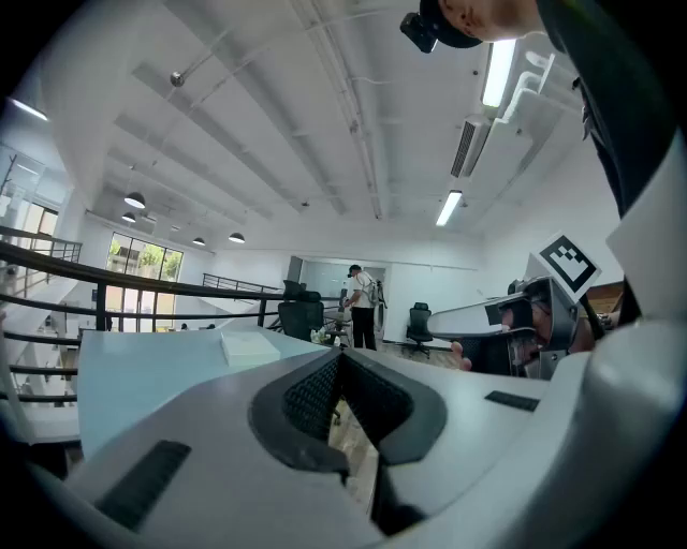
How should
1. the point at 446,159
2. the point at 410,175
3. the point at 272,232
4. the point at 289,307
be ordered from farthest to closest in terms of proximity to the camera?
1. the point at 272,232
2. the point at 410,175
3. the point at 446,159
4. the point at 289,307

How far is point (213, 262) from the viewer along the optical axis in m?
6.816

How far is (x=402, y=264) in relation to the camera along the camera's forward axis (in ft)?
13.888

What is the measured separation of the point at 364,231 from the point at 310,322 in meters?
3.373

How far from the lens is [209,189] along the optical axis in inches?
155.12

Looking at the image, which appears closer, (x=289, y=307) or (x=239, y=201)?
(x=289, y=307)

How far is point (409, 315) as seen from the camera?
12.793 feet

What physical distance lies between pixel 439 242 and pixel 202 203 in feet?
25.030

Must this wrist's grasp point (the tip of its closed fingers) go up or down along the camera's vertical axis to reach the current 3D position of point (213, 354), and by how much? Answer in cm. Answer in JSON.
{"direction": "down", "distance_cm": 36.1}

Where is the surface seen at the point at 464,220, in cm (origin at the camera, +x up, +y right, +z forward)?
(124.1, 320.3, 347.1)

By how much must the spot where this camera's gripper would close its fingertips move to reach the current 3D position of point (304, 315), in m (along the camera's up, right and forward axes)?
(-0.466, -0.397, 1.588)

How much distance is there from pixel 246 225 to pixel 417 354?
25.208ft

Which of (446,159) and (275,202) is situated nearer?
(446,159)

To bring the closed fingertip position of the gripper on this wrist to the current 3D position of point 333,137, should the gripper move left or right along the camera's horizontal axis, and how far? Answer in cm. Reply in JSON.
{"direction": "left", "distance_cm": 12.5}

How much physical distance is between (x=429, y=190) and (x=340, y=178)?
2049 millimetres

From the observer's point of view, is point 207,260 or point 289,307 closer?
point 289,307

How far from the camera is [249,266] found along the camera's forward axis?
5.951m

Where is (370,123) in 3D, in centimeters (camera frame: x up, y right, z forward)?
(200.0, 42.6, 176.3)

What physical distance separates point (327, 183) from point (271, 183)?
160.7cm

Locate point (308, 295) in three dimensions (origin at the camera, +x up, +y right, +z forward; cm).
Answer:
(-40.8, -47.1, 237.6)

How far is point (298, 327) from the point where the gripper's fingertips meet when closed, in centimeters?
154.5

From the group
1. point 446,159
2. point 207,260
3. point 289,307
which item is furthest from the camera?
point 207,260

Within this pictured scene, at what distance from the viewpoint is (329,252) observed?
4988 mm

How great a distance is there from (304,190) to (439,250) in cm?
410.3

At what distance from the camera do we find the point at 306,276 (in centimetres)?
683.3

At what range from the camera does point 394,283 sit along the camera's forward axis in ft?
13.821

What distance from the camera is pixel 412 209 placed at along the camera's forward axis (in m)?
3.983
